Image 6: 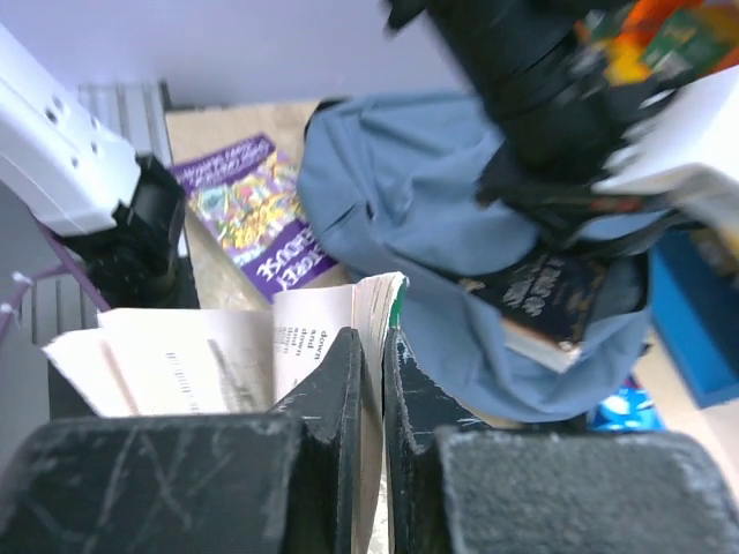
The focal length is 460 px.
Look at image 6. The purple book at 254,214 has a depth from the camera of 0.479m.
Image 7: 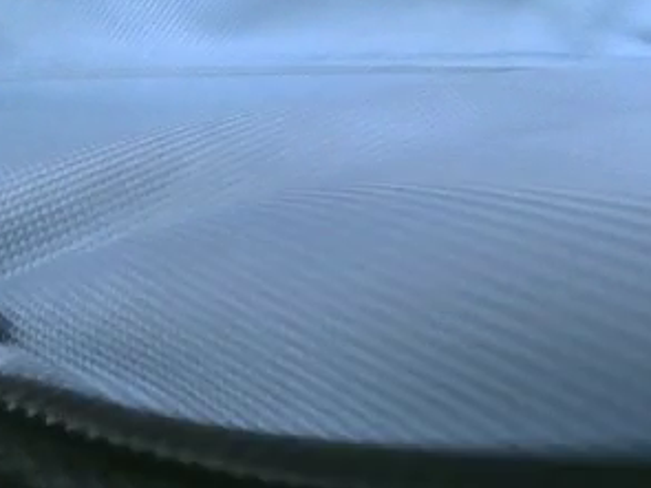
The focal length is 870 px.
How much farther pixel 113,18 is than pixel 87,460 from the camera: 0.118m.
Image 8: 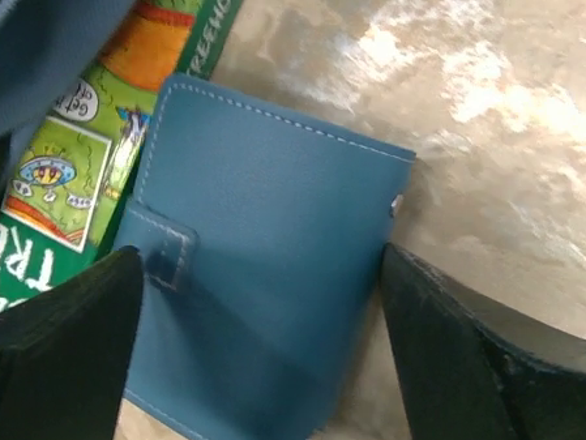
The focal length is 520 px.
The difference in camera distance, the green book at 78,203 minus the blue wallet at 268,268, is 0.027m.
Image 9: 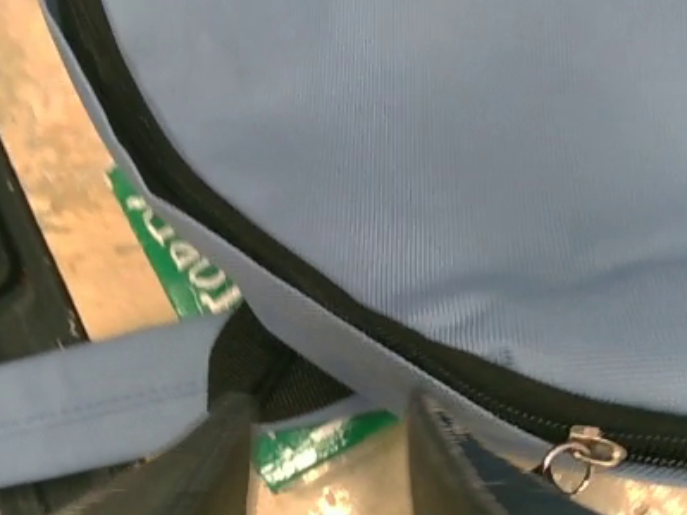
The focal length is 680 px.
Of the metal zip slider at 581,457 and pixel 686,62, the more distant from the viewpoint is pixel 686,62.
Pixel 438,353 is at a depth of 0.152m.
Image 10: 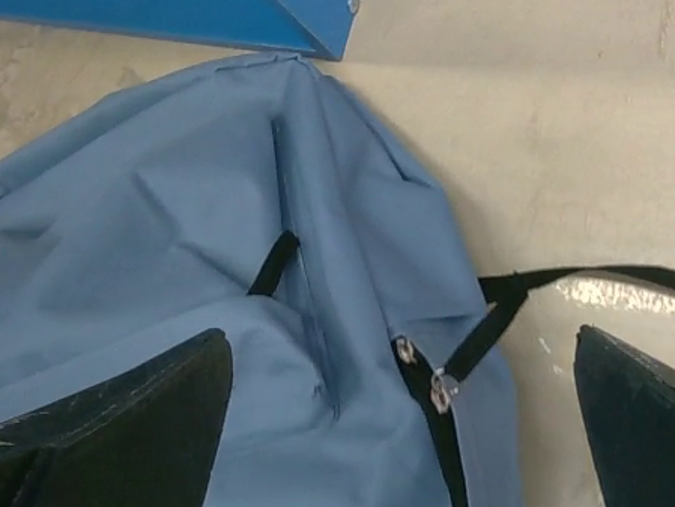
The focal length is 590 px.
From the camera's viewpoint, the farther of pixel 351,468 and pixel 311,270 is pixel 311,270.
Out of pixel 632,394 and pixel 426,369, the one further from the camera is pixel 426,369.
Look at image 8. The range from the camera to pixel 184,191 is 0.140m.
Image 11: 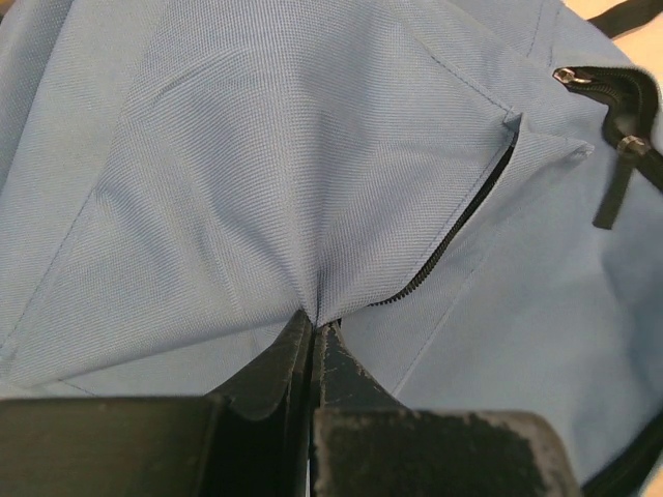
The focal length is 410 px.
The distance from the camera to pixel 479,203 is 0.170m.
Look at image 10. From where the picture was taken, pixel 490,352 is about 0.255m away.
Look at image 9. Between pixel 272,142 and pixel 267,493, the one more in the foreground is pixel 272,142.
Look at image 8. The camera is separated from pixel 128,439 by 0.192m.
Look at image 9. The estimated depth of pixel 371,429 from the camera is 0.218m.
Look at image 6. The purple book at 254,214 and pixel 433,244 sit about 0.201m from each other.
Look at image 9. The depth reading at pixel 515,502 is 0.082m.
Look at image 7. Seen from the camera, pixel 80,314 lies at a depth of 0.084m.
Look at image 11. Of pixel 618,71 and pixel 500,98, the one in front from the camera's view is pixel 500,98.
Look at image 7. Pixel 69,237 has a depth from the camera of 0.100m.
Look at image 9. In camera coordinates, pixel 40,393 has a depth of 0.239m.
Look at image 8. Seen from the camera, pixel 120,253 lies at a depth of 0.131m.
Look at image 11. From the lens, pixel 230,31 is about 0.145m away.
